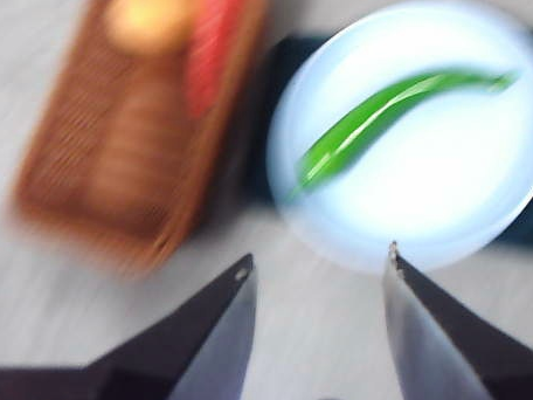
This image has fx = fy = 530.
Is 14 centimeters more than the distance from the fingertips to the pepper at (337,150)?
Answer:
Nope.
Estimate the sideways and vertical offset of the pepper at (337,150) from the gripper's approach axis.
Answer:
Right by 1.1 centimeters and down by 5.5 centimeters.
